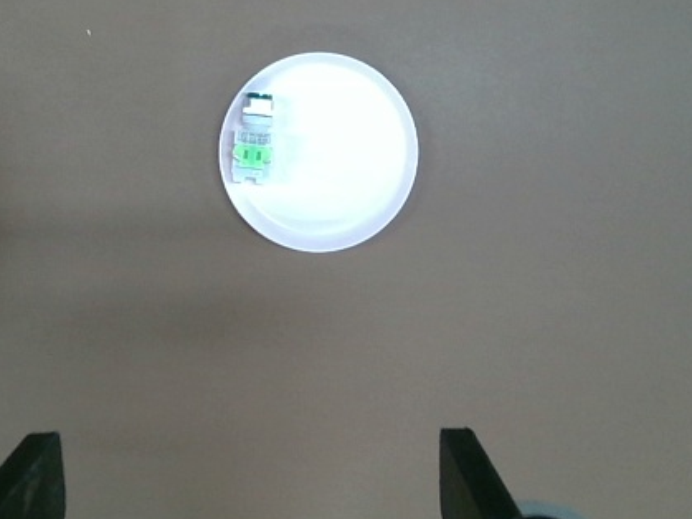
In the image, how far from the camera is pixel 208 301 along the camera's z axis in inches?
24.66

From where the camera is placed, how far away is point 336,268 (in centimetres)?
62.9

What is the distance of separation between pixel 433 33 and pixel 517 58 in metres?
0.08

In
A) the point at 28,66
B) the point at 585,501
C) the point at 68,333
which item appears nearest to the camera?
the point at 28,66

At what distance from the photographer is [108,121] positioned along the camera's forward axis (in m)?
0.59

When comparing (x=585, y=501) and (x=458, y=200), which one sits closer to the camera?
(x=458, y=200)

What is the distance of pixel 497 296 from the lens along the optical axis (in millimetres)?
646

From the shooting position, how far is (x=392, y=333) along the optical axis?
64.5 cm

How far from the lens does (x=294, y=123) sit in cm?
59.8

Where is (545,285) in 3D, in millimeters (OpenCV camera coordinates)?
(195, 24, 647)

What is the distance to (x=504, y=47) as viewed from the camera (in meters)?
0.60

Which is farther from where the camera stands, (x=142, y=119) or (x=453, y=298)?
(x=453, y=298)

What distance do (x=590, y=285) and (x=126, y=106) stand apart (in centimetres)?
48.3

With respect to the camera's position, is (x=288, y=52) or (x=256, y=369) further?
(x=256, y=369)

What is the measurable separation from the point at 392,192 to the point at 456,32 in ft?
0.53

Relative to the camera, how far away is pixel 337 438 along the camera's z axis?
662 mm

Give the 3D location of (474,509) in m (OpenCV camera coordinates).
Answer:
(0.024, 0.046, 0.124)

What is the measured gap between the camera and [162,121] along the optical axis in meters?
0.59

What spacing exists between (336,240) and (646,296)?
31.3 cm

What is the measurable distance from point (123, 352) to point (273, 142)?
258 millimetres

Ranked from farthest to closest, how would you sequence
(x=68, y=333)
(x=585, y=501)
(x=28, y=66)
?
(x=585, y=501) > (x=68, y=333) > (x=28, y=66)

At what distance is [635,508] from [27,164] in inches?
27.65

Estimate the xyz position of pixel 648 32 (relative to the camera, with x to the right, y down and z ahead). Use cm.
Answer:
(28.5, -21.5, 61.0)
